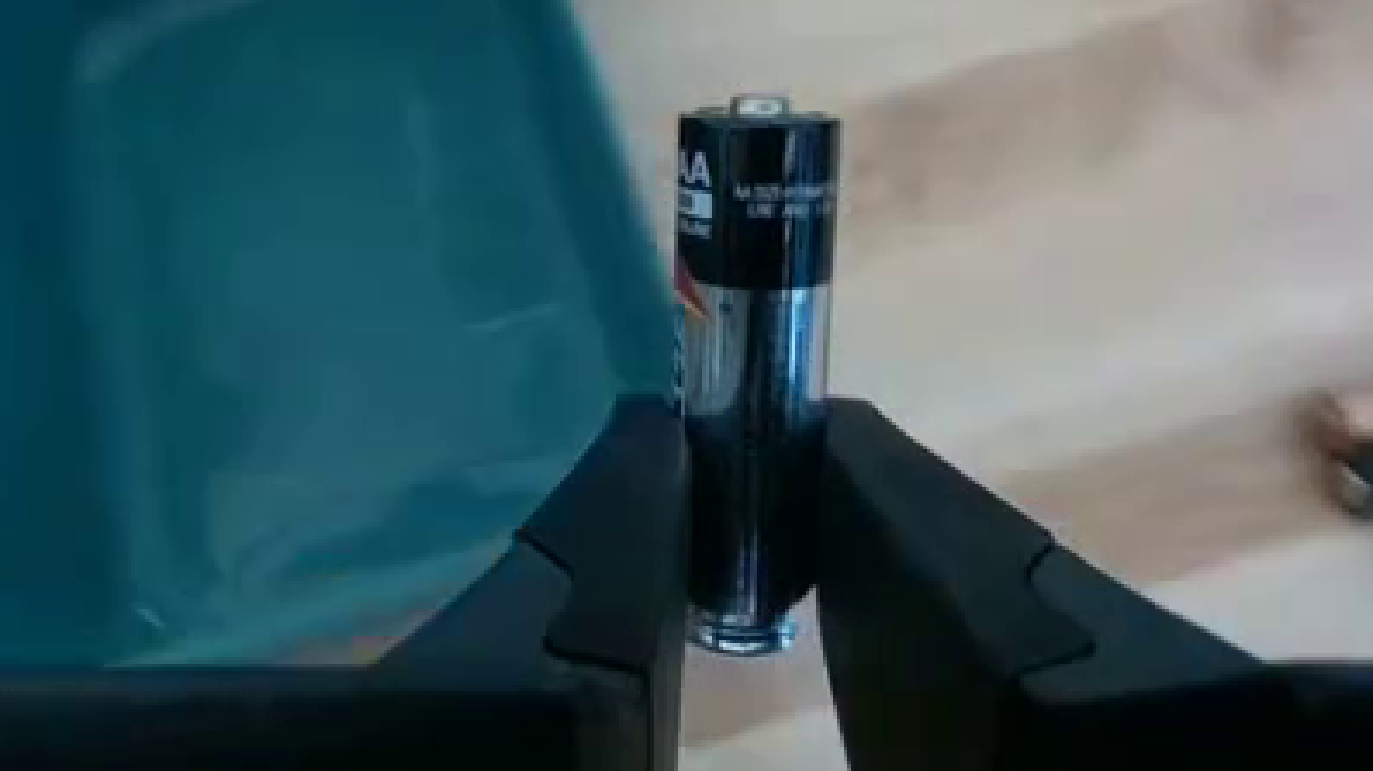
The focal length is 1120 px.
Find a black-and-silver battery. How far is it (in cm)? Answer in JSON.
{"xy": [755, 146], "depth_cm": 9.0}
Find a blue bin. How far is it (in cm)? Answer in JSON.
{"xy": [226, 319], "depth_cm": 25.8}
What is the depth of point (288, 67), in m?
0.288
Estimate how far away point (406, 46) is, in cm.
28.9
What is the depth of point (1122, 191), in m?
0.262
